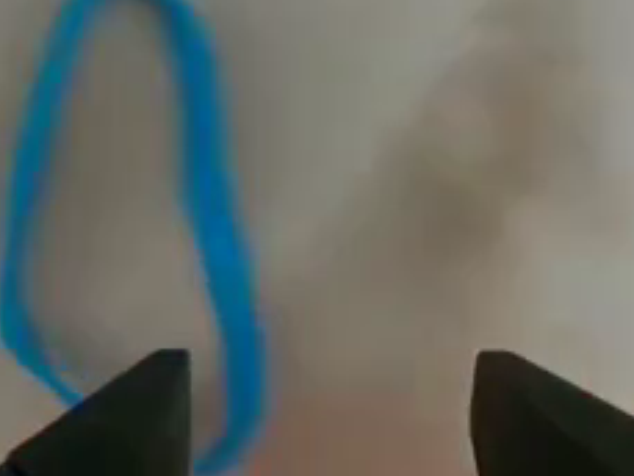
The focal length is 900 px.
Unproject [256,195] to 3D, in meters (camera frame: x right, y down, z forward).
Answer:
(-0.009, -0.006, 0.131)

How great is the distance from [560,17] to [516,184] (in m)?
0.03

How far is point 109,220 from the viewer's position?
4.99 inches

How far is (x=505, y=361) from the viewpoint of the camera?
0.344 feet

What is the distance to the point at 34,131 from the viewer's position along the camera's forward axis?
4.71 inches

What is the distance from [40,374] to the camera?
13.2 cm

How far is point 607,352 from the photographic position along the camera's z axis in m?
0.16

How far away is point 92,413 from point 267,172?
0.06 m

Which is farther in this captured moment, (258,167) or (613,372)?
(613,372)

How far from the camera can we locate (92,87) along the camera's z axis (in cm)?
12.0

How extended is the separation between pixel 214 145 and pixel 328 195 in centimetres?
1.9

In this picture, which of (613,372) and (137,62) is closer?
(137,62)

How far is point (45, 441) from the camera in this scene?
0.253 feet

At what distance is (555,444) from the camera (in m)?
0.08

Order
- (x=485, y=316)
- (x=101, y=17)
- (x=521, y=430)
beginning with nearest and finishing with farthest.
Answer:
(x=521, y=430) < (x=101, y=17) < (x=485, y=316)

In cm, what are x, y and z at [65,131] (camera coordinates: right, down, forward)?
(-3.5, -1.5, 12.1)

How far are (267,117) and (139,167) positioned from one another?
1.9cm
